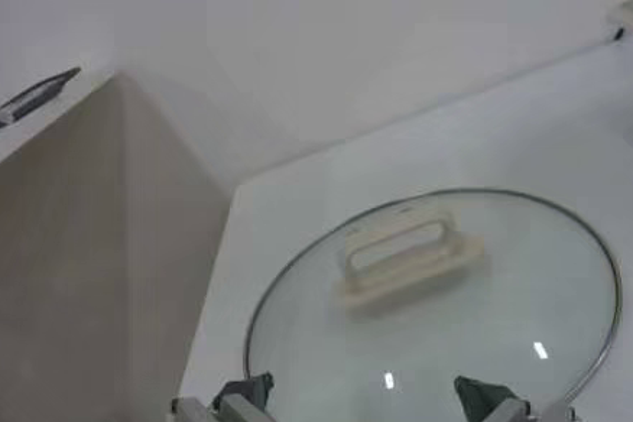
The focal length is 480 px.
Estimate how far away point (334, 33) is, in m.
0.588
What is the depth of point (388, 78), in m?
0.623
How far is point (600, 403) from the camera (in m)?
0.259
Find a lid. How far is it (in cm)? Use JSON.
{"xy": [458, 283], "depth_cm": 36.1}
